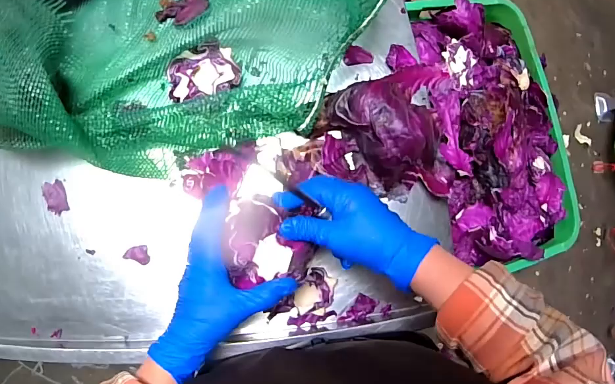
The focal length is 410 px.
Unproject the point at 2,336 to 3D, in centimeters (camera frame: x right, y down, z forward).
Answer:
(-42.7, 21.4, 43.1)

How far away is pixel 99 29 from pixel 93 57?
0.043 metres

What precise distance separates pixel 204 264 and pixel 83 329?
24.6 centimetres

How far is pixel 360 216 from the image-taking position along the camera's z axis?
1.164 feet

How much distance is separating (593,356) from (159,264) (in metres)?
0.484

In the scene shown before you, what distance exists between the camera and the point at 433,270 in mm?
335

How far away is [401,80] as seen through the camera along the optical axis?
1.678 ft

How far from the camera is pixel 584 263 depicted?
124.7cm

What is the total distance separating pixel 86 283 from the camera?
0.465m

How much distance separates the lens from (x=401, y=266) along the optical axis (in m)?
0.341

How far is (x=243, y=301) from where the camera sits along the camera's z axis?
355 mm

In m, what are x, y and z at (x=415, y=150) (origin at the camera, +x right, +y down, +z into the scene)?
(0.128, -0.048, 0.470)

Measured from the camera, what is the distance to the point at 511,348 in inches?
11.60

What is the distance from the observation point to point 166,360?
0.330m

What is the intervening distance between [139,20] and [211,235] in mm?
326

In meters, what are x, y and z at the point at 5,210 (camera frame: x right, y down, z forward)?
(-0.429, 0.031, 0.462)

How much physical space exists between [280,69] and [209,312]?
31.5 cm
